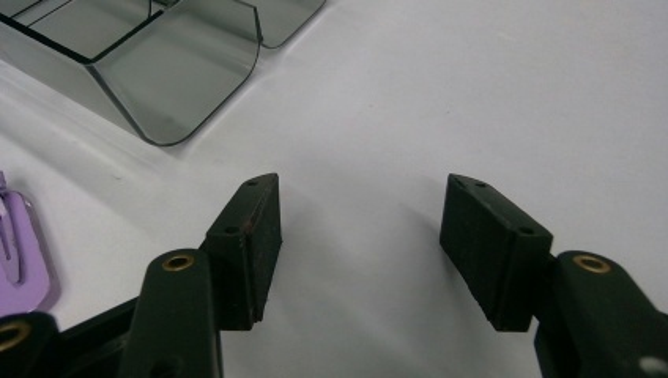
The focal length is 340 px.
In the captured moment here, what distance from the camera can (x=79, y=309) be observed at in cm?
9.7

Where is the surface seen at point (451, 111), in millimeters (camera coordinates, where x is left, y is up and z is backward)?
(-46, 30, -134)

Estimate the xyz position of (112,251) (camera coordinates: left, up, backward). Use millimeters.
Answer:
(68, -19, -105)

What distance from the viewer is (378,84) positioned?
141mm

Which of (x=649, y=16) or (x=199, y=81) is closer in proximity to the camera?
(x=199, y=81)

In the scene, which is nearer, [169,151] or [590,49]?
[169,151]

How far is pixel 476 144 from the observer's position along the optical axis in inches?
4.96

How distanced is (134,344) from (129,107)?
74 millimetres

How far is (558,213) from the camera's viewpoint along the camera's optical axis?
0.112 m

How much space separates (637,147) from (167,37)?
0.537 feet

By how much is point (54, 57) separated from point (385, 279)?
0.109 meters

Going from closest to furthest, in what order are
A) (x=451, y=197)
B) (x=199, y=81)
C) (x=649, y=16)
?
1. (x=451, y=197)
2. (x=199, y=81)
3. (x=649, y=16)

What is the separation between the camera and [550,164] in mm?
122

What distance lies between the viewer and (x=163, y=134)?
0.113 metres

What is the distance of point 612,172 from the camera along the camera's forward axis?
0.120 m

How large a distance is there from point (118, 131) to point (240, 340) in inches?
3.60

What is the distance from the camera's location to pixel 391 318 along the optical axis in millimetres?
96

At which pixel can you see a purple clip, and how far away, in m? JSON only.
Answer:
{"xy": [24, 252], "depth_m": 0.099}
